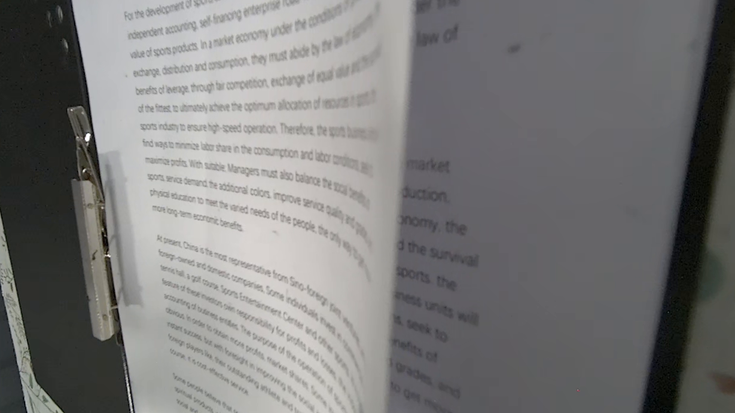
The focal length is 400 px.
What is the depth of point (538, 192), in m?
0.080
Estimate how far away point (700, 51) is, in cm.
6.3
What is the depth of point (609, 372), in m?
0.079
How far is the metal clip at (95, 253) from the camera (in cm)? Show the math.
Physical size ≈ 11.2 cm
Edge pixels: (77, 106), (106, 339)
Size in the image = √((106 − 77)² + (339 − 106)²) = 235 px
Distance from the camera = focal length × physical size / size in the image = 400 × 11.2 / 235 = 19.1 cm
